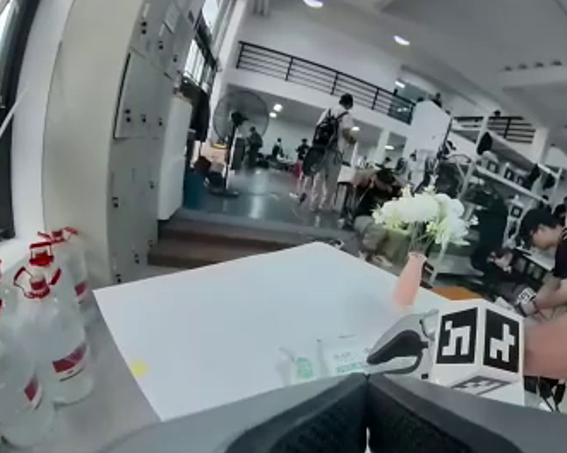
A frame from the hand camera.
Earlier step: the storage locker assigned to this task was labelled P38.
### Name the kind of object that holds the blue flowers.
A pink vase, but the flowers are white.

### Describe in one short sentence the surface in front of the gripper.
It is a plain white tabletop or board.

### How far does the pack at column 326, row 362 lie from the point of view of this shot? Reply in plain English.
The z-distance from the camera to the pack at column 326, row 362 is 33 cm.

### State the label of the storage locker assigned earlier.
P38

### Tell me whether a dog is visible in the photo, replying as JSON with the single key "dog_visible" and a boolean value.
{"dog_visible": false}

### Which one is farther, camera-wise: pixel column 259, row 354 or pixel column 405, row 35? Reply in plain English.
Between pixel column 259, row 354 and pixel column 405, row 35, the object deeper in the scene is pixel column 405, row 35.

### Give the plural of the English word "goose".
Geese

